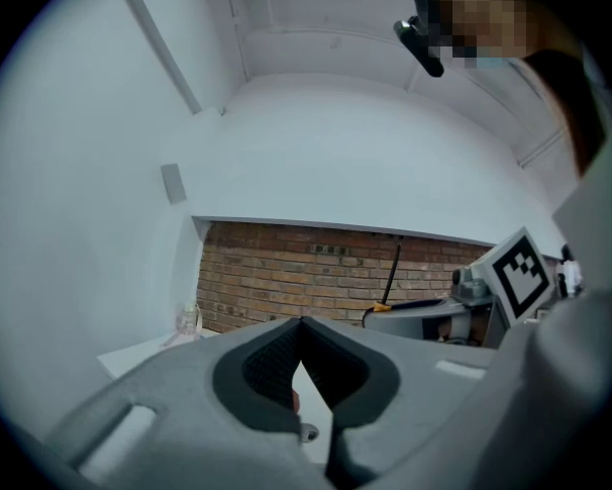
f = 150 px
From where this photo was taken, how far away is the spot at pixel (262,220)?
78.0 cm
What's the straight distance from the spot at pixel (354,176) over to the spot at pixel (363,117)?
58.0 cm
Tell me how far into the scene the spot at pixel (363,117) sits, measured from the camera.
89.1 cm
